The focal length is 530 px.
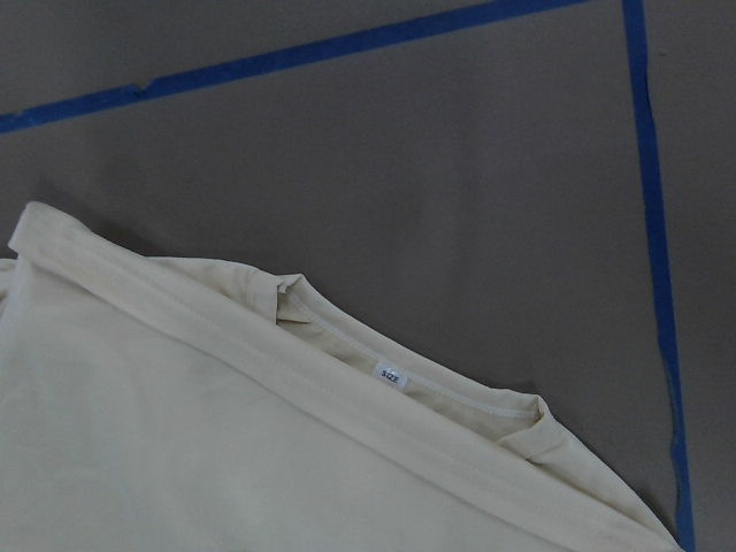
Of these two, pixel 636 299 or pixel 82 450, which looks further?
pixel 82 450

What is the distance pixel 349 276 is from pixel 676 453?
216 millimetres

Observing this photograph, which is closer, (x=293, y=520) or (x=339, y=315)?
(x=339, y=315)

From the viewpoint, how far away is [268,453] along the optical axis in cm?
32.5

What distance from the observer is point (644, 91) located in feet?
0.906

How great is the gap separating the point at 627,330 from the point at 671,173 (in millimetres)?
88

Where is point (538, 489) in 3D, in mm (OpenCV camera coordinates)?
(98, 124, 308)

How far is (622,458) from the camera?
311 millimetres

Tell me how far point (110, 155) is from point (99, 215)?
35 millimetres

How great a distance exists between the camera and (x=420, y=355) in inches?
12.14

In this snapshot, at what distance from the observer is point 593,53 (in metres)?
0.275

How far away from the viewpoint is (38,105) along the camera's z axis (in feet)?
0.975

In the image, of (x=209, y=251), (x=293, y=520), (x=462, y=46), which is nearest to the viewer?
(x=462, y=46)

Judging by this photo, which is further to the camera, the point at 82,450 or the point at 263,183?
the point at 82,450

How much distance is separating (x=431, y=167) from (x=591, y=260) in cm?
10.2

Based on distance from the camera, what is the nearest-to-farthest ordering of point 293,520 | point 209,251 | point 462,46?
point 462,46
point 209,251
point 293,520

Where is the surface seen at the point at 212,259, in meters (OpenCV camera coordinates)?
(-0.090, -0.009, 0.306)

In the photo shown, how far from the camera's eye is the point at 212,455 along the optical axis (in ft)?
1.074

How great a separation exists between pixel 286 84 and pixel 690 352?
26.7 centimetres

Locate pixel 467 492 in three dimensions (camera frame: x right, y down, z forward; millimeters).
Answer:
(58, 129, 314)

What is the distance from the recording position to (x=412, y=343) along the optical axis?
30.9 centimetres

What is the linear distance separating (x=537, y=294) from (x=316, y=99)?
162 millimetres

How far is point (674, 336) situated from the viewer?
0.296 meters
